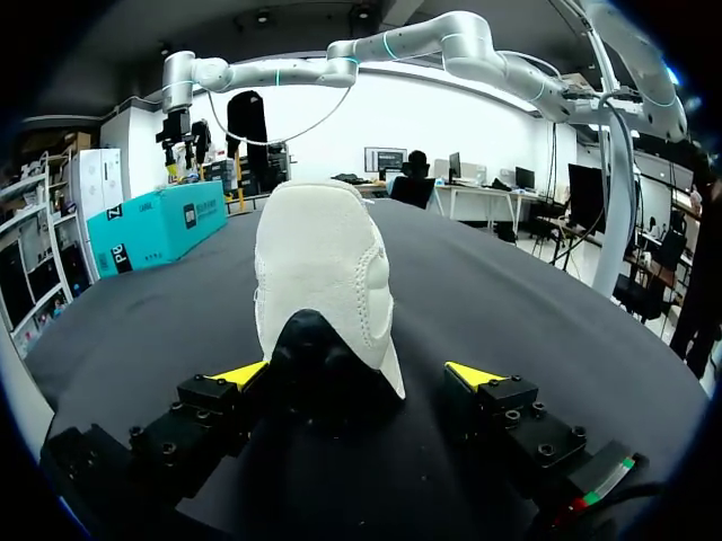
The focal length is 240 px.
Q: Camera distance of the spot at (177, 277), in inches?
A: That's 12.3 in.
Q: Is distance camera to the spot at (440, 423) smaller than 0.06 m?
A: no
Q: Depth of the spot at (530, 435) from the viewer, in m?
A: 0.043 m, roughly.
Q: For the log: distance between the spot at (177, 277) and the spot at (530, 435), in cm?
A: About 44.2 cm.
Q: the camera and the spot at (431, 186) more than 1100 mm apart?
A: yes
